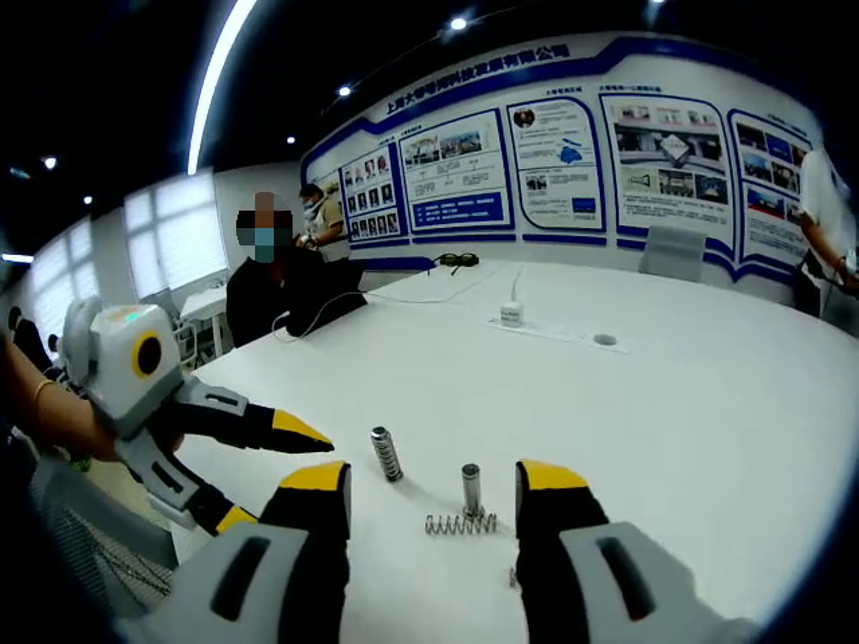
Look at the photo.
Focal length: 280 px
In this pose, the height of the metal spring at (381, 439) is 5.7 cm.
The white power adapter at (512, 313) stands 4.0 cm high.
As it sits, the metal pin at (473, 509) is 5.8 cm tall.
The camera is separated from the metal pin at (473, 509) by 17.4 cm.
